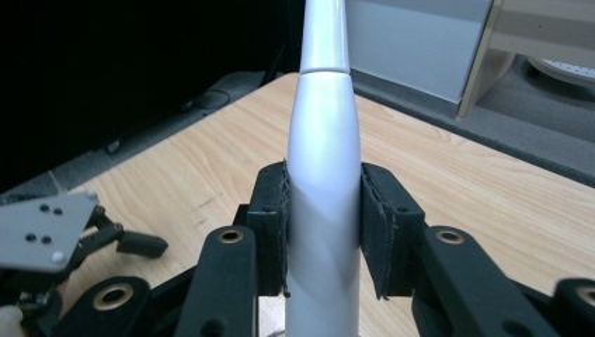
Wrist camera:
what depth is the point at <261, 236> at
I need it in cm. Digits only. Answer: 7.5
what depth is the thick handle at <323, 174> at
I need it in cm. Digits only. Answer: 9.0
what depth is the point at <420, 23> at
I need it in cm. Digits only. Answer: 120.0
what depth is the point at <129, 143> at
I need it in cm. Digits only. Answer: 139.4
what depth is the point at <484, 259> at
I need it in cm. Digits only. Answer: 6.2
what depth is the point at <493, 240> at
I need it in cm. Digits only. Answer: 27.2
